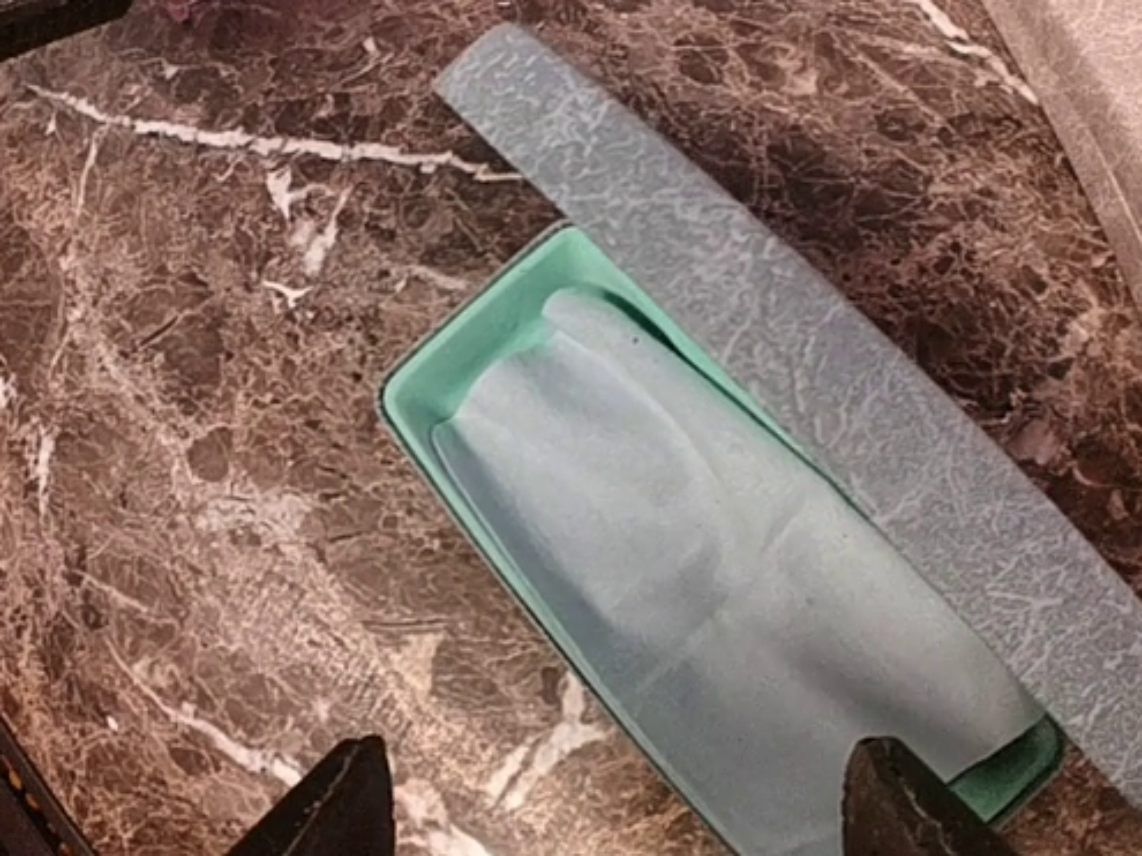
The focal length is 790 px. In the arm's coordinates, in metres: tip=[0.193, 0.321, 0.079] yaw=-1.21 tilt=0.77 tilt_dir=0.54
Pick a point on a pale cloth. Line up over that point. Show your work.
Pale cloth: at (707, 566)
Spot straight below the gripper: (669, 729)
Gap right in the picture ≈ 0.008 m
Gap up in the picture ≈ 0.032 m
Picture right, in the arm's axes = (cos(yaw), sin(yaw)) = (cos(-1.21), sin(-1.21)) = (0.353, -0.936)
Picture up, in the arm's axes = (-sin(yaw), cos(yaw)) = (0.936, 0.353)
Move = gap right × picture right + gap up × picture up = 0.008 × (0.353, -0.936) + 0.032 × (0.936, 0.353) = (0.033, 0.004) m
Goal = tip + move = (0.193, 0.321) + (0.033, 0.004) = (0.226, 0.325) m
Length of the move = √(0.033² + 0.004²) = 0.033 m
Already lined up (within 0.02 m)? 0.033 ≥ 0.02, so no
